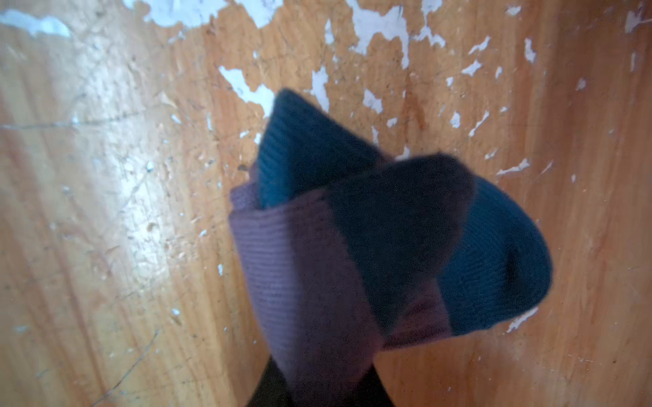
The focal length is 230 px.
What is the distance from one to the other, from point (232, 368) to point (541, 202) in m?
0.186

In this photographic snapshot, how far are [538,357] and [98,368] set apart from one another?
0.869 feet

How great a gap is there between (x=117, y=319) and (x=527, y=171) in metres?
0.201

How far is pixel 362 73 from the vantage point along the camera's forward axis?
3.50 inches

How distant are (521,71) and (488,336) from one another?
147 millimetres

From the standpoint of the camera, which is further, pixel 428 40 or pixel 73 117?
pixel 428 40

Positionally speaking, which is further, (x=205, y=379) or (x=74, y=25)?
(x=205, y=379)

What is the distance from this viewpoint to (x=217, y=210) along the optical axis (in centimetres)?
8.4

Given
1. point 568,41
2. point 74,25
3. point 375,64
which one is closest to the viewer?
point 74,25

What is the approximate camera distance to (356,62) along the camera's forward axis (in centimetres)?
8.8

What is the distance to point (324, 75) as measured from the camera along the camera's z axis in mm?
85

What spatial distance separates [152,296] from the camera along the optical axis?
0.084 meters

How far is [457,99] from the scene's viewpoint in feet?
0.340

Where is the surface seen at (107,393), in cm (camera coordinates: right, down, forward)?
(-8.0, 7.0, 8.6)

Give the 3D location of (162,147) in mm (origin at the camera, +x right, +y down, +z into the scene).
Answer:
(-51, -16, 75)

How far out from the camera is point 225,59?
75 mm

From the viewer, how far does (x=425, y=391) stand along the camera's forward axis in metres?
0.140

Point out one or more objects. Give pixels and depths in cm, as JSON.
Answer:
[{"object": "tabletop", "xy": [105, 176], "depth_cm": 7.3}]
